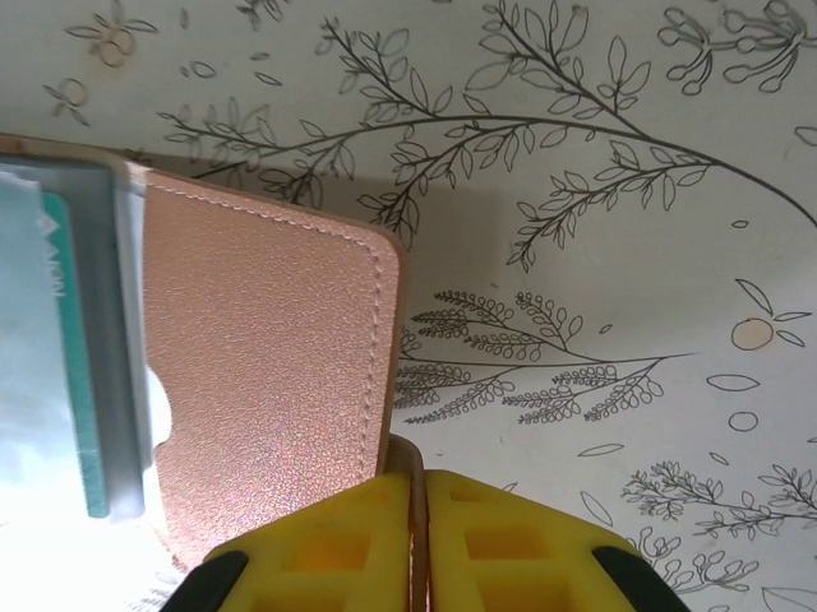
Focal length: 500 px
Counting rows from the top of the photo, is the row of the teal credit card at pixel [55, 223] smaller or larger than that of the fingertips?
smaller
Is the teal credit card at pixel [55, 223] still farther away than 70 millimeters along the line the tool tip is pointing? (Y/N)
N
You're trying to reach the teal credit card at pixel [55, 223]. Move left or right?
left
